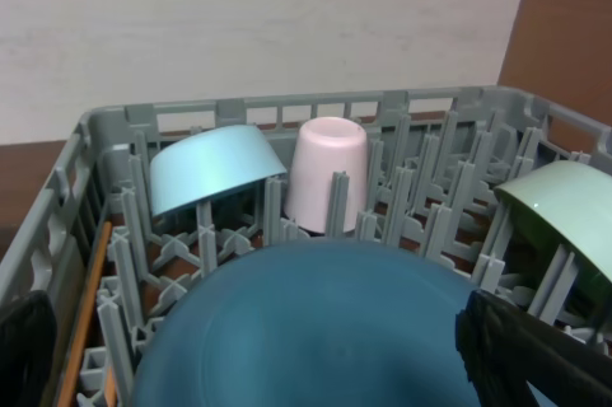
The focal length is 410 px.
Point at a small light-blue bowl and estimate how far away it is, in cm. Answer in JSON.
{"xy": [224, 158], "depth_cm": 30.4}
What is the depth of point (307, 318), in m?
0.18
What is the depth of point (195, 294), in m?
0.21
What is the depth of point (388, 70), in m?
0.64
